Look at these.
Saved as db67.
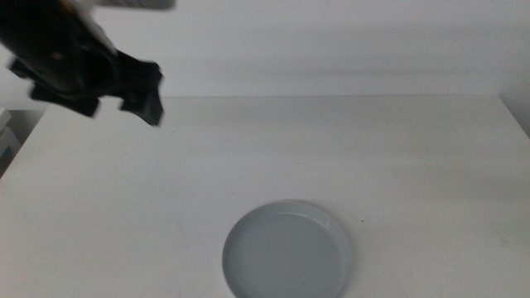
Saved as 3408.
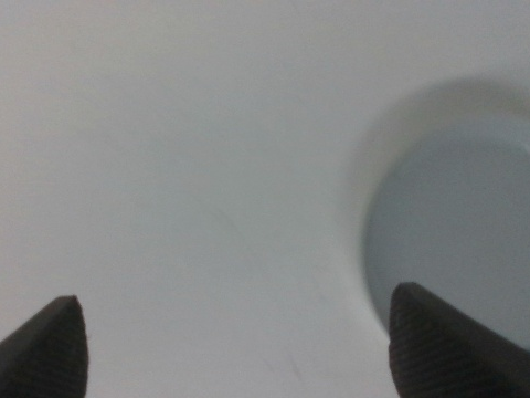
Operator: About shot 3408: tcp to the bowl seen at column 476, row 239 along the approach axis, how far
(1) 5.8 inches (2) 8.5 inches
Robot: 2
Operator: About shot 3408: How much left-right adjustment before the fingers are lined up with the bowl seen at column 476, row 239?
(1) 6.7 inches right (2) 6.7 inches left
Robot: 1
